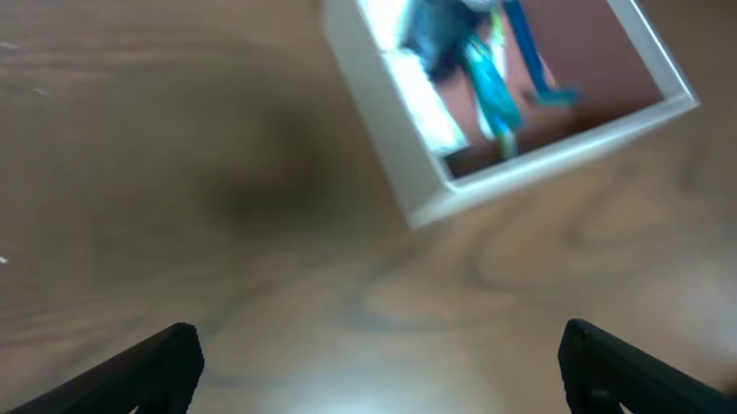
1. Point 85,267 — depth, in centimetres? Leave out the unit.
24.6
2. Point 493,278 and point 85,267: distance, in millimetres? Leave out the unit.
283
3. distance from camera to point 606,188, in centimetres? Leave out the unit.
32.3
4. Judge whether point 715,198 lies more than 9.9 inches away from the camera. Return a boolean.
True
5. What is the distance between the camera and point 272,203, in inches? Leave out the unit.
10.9
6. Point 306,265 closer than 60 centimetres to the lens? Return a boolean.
True
